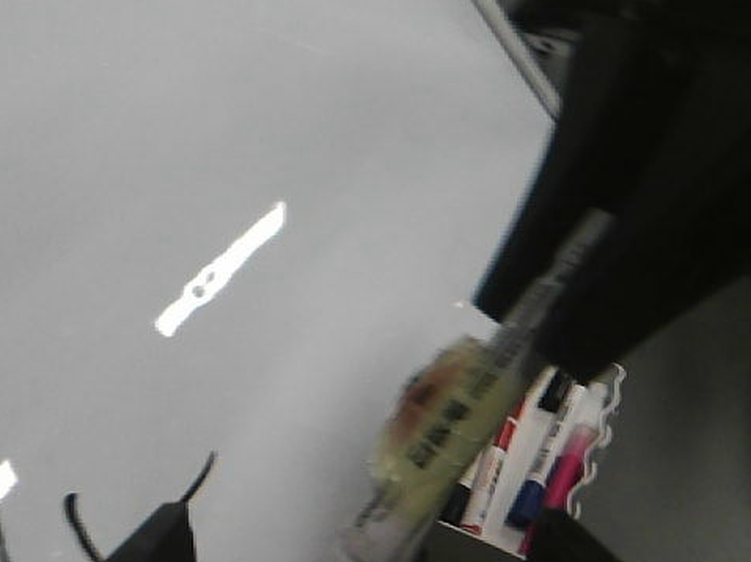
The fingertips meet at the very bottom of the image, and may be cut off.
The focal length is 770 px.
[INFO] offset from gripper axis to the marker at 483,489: Right by 88mm, down by 206mm.
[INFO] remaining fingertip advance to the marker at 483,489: 358mm.
